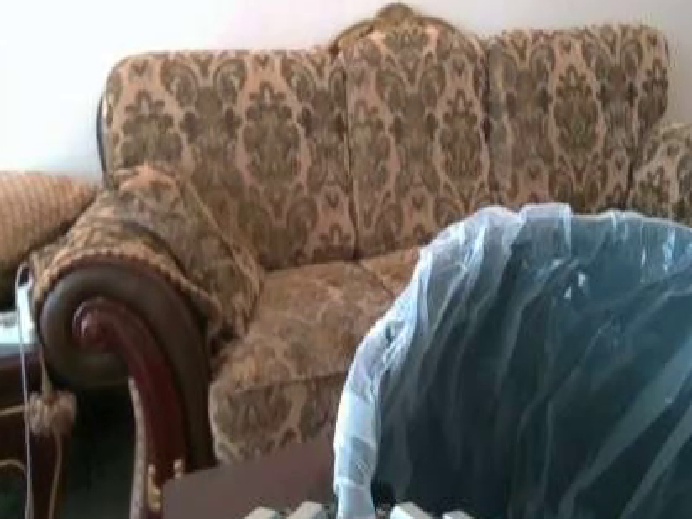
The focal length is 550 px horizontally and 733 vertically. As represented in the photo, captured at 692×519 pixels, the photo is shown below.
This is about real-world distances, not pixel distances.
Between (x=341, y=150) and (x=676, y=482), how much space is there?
158.5cm

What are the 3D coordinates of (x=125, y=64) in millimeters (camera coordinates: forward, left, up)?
(1580, 639, 421)

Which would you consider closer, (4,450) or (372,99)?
(4,450)

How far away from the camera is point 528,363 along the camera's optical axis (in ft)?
0.886

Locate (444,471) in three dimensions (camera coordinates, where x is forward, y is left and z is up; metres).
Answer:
(0.260, -0.047, -0.076)

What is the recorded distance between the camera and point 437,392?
0.251m

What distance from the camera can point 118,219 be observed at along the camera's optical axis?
1.224 metres

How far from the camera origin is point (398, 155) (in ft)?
6.055

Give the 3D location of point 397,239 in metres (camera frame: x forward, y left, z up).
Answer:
(1.835, -0.167, 0.049)

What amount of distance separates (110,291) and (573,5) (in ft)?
6.758

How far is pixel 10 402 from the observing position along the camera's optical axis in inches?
43.91

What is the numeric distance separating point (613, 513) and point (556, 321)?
0.259 ft

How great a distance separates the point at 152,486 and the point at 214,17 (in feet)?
4.097

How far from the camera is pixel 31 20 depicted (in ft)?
5.662

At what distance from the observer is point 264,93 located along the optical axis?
5.587 ft

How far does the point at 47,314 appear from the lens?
104.1 cm

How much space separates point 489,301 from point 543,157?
6.070 feet

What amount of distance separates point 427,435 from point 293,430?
0.955 m

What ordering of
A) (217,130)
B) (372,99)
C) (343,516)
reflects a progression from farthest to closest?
(372,99) → (217,130) → (343,516)

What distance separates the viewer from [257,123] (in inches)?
66.66

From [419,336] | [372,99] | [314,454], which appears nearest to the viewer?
[419,336]

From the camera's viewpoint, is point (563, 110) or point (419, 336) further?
point (563, 110)

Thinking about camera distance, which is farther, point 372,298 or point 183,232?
point 372,298
